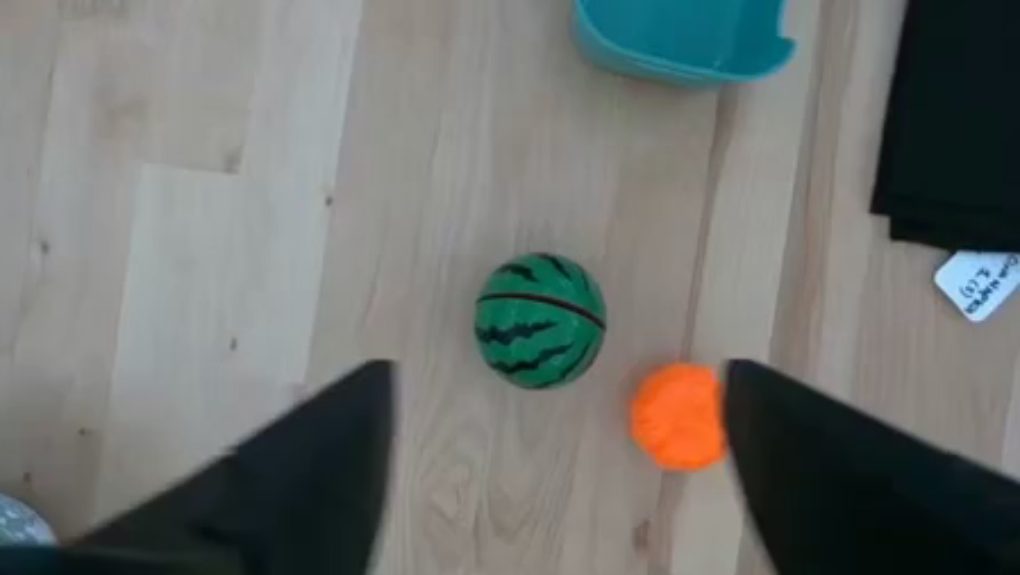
Is the watermelon ball seen at (541, 301) skinnier than 7.9cm?
[A] No
[B] Yes
B
Relative to the photo, should the orange ball seen at (678, 426) be pushed down or up so it arrives at the watermelon ball seen at (541, 301)?
[A] down
[B] up
B
